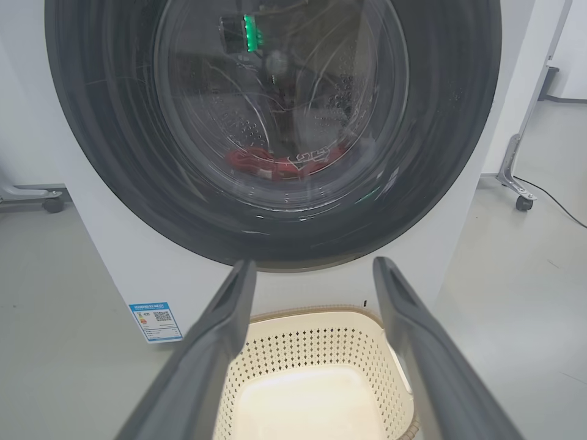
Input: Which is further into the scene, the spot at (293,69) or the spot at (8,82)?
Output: spot at (8,82)
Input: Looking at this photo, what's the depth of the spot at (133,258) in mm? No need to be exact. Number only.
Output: 438
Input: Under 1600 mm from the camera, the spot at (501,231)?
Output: yes
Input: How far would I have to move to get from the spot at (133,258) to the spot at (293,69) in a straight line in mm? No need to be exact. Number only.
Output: 344
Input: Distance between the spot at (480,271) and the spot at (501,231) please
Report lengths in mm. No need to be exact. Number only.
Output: 239
